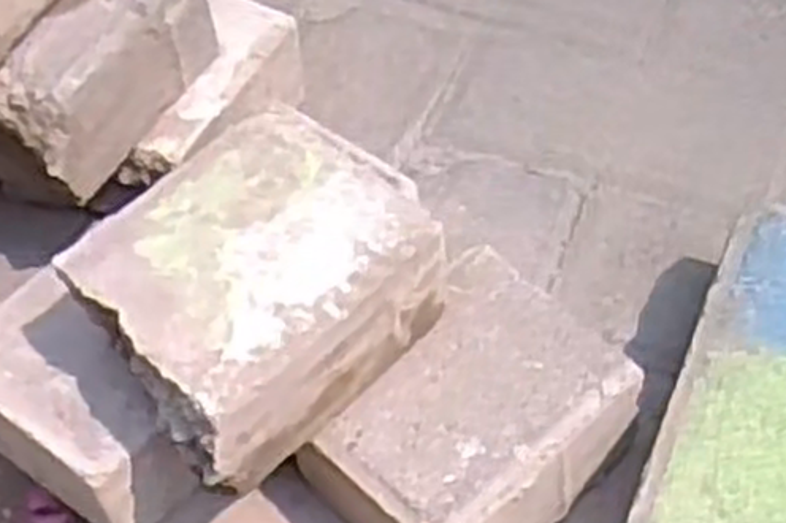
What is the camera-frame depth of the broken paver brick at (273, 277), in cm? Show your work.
Opposite edges: (141, 383), (415, 185)
Actual span across the view ≈ 14.1 cm
Apparent span = √((415 − 141)² + (383 − 185)²) = 338 px
Focal length ≈ 1180 px
Distance = focal length × actual span / apparent span = 1180 × 14.1 / 338 = 49.2 cm
